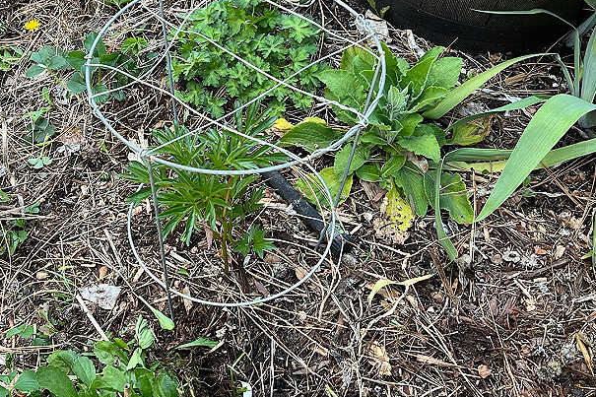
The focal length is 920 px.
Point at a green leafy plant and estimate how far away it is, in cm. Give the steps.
Pixel: (388, 129)
Opposite edges: (343, 54), (461, 222)
Apparent size = √((461 − 343)² + (222 − 54)²) = 205 px
True size ≈ 29.9 cm
Depth = focal length × true size / apparent size = 920 × 29.9 / 205 = 134.2 cm
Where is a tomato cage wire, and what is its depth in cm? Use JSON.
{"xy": [155, 85], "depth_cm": 149.0}
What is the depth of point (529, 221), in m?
1.347
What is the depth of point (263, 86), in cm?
141.3
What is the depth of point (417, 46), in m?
1.525
